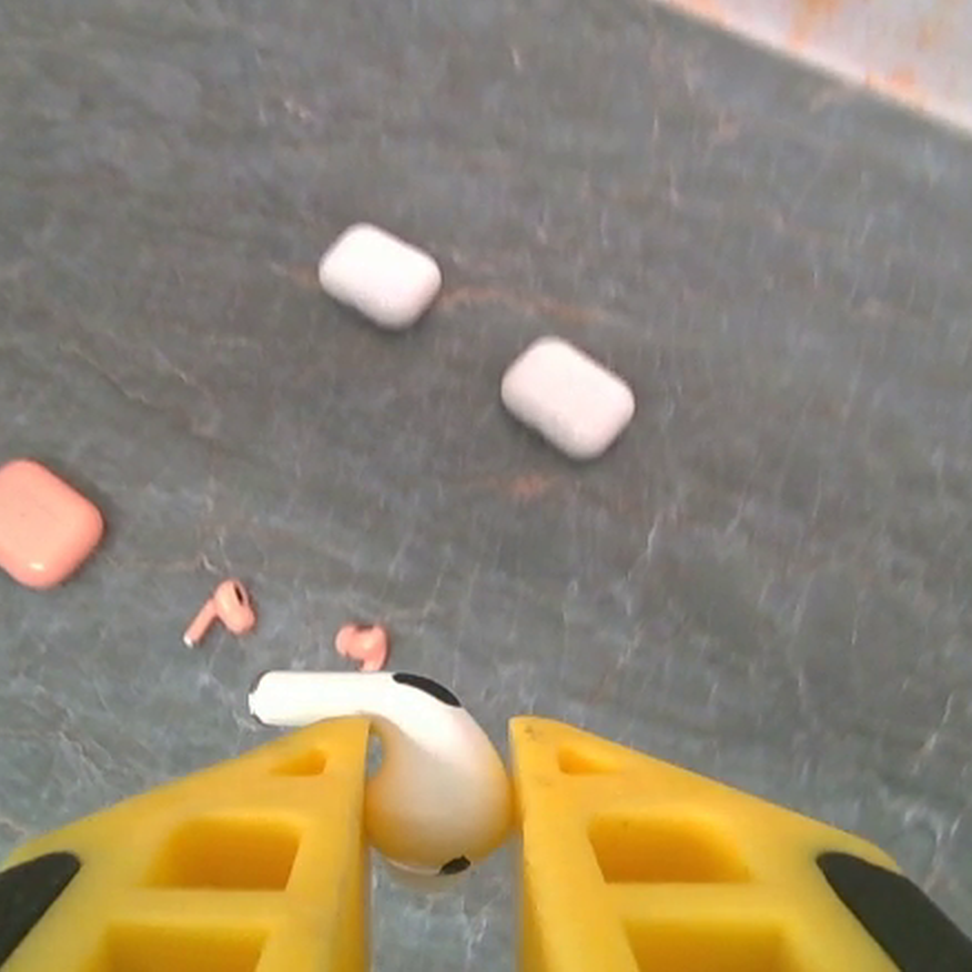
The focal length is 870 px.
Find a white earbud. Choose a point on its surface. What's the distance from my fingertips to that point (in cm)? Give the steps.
Where the fingertips would meet: pixel (447, 758), depth ~ 9.3 cm
White earbud: pixel (438, 793), depth ~ 8.3 cm
Ahead = object depth - fingertip depth = 8.3 - 9.3 = -1.0 cm
Right of the fingertips ~ -0.1 cm
Down from the fingertips ~ -0.1 cm
Distance = sqrt(ahead**2 + right**2 + down**2) = sqrt((-1.0)**2 + (-0.1)**2 + (-0.1)**2) = 1.0 cm
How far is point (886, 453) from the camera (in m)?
0.410
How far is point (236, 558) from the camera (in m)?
0.392
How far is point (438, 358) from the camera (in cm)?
44.0
